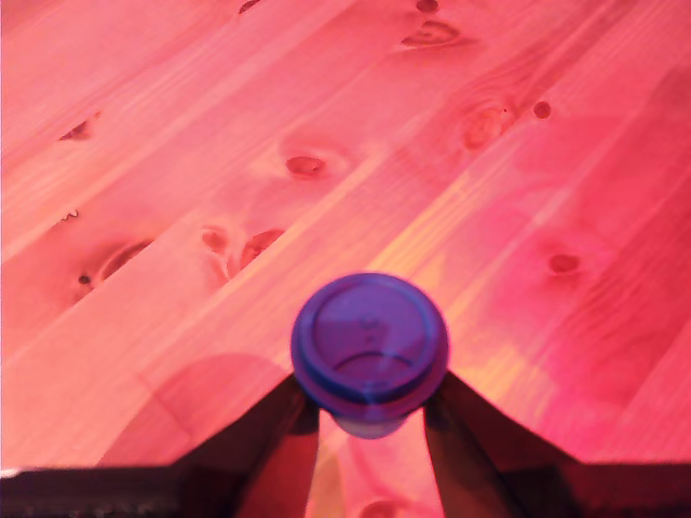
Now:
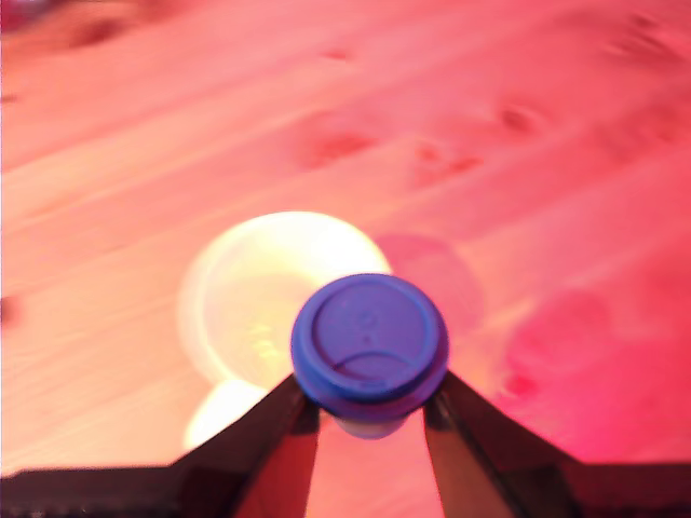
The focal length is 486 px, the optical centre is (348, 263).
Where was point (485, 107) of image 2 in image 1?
[271, 158]
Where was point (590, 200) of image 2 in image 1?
[408, 247]
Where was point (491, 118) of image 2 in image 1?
[280, 171]
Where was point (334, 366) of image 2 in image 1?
moved
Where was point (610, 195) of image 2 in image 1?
[429, 235]
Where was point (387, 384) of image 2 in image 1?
moved
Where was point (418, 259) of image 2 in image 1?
[230, 386]
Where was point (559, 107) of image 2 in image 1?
[354, 137]
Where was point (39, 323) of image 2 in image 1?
out of view
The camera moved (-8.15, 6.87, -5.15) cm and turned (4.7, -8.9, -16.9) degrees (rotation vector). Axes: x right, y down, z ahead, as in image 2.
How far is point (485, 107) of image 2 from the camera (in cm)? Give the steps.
Match in image 1: (271, 158)
Lens distortion: small
Corrected for the turn = (271, 158) rotated by (-4.7, 8.9, 16.9) degrees = (374, 193)
Shift in x = 374 - 485 = -111 px
Pixels from centre = 374 - 348 = 26 px
Depth = (focal length * move right - pixels from centre * move ahead) / shift = (486 * (-8.15) - 26 * (-5.15)) / (-111) = (-3960.9 - (-133.9)) / (-111) = -3827 / (-111) = 34.5 cm
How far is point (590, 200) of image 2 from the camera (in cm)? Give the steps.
Match in image 1: (408, 247)
Lens distortion: small
Corrected for the turn = (408, 247) rotated by (-4.7, 8.9, 16.9) degrees = (482, 317)
Shift in y = 317 - 200 = 117 px
Pixels from centre = 317 - 263 = 54 px
Depth = (focal length * move down - pixels from centre * move ahead) / shift = (486 * 6.87 - 54 * (-5.15)) / 117 = (3338.82 - (-278.1)) / 117 = 3616.92 / 117 = 30.9 cm
